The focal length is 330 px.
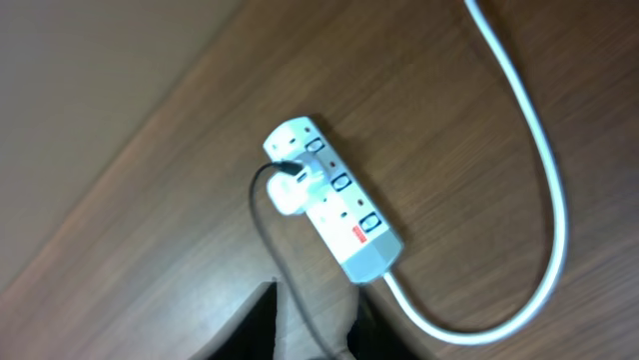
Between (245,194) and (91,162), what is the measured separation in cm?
31.1

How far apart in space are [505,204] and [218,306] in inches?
14.54

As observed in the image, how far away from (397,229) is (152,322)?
396mm

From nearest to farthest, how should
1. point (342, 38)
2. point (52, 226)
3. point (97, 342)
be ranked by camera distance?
1. point (342, 38)
2. point (97, 342)
3. point (52, 226)

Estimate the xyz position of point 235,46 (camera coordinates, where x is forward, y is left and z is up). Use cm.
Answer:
(47.3, 11.9, 19.4)

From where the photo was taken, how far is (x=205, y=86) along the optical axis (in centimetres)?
49.0

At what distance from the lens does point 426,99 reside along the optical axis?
1.143ft

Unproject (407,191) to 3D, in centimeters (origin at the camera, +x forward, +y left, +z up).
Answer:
(34.6, -9.8, -1.3)

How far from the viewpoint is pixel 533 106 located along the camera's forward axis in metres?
0.305

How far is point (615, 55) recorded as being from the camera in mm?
284

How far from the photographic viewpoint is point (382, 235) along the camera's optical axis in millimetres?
332

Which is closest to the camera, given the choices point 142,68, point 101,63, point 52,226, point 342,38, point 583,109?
point 583,109

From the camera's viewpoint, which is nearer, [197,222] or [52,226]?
[197,222]

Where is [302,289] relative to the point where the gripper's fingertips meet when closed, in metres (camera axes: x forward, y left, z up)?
(0.291, 0.017, -0.097)

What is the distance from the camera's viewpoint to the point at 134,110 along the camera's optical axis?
516 millimetres

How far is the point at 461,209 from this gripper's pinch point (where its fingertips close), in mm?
270

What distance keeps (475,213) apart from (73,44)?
502mm

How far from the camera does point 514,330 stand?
29.2cm

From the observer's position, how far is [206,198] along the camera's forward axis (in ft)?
1.527

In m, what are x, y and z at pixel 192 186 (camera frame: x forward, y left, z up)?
(0.479, 0.184, -0.011)

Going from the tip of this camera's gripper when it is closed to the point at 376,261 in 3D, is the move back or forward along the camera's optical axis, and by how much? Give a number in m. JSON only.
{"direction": "forward", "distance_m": 0.233}

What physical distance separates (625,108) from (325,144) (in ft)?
0.898

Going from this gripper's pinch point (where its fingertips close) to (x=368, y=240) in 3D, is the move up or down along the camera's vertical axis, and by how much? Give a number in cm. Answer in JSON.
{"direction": "down", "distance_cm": 2.8}

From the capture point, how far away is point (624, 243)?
26.8cm

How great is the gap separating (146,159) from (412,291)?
0.451 metres

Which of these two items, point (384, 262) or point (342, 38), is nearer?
point (384, 262)

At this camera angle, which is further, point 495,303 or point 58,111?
point 58,111
